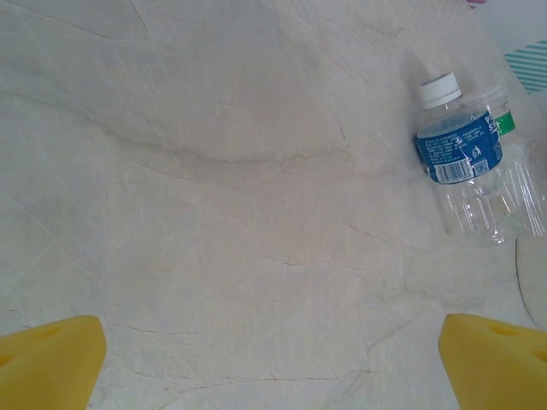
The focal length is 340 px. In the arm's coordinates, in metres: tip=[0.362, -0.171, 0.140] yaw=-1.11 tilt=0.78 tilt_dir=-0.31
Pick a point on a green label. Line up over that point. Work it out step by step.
Green label: at (506, 124)
Spot straight below the gripper: (150, 281)
Gap right in the image ≈ 0.328 m
Gap up in the image ≈ 0.134 m
Image right, in the arm's axes = (cos(yaw), sin(yaw)) = (cos(-1.11), sin(-1.11)) = (0.445, -0.896)
Image up, in the arm's axes = (-sin(yaw), cos(yaw)) = (0.896, 0.445)
Move = gap right * image right + gap up * image up = 0.328 * (0.445, -0.896) + 0.134 * (0.896, 0.445) = (0.266, -0.234) m
New position = tip + move = (0.362, -0.171) + (0.266, -0.234) = (0.628, -0.405) m
Length of the move = sqrt(0.266^2 + (-0.234)^2) = 0.354 m
Lined up already (within 0.02 m)? 0.354 >= 0.02, so no
